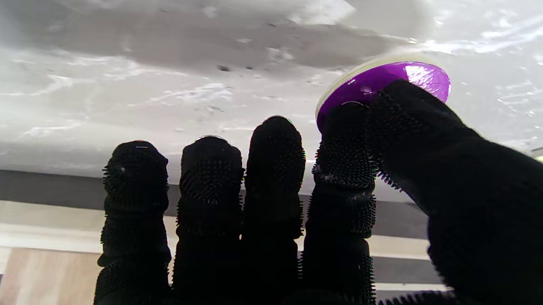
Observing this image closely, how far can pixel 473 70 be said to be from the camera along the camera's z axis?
106 mm

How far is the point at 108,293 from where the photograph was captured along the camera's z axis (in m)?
0.087

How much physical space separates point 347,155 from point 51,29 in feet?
0.375

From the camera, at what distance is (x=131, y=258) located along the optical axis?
0.308ft

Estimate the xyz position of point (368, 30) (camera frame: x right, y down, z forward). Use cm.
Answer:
(3.1, -4.0, 8.6)

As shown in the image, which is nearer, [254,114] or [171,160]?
[254,114]

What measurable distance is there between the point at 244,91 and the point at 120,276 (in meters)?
0.093

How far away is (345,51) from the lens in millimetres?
96

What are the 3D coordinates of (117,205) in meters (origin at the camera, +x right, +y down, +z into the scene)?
(-0.061, 0.021, 0.098)

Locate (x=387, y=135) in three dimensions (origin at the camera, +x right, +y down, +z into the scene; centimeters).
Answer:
(3.2, -0.5, 7.3)

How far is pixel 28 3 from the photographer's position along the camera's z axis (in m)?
0.074

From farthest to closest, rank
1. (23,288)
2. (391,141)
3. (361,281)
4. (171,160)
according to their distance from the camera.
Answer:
(23,288) → (171,160) → (361,281) → (391,141)

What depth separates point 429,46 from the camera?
0.094m

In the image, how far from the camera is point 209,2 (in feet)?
0.247

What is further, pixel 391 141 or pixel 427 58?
pixel 427 58

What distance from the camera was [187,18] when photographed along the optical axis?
8.1 cm

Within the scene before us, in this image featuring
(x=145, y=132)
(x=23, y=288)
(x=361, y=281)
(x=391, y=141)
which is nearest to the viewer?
(x=391, y=141)

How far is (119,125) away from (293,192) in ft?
0.468

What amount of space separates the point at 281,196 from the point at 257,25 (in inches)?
2.29

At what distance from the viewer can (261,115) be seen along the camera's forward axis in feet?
0.499

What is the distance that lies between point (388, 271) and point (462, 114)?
0.442 m

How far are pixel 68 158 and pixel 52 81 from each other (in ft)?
0.650
